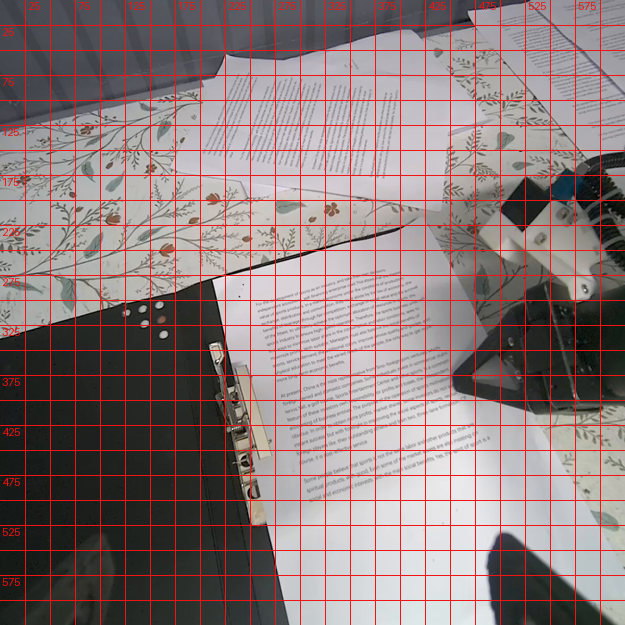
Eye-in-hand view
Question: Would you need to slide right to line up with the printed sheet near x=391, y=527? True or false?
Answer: True

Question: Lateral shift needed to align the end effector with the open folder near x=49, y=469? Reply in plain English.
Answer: Compared with the fingertips, the open folder near x=49, y=469 sits off to the side by 18.8 centimeters to the left.

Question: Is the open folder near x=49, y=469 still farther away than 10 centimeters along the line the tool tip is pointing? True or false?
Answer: True

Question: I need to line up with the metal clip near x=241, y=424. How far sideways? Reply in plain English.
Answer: The left/right displacement of the metal clip near x=241, y=424 relative to the tool tip is 4.0 centimeters to the left.

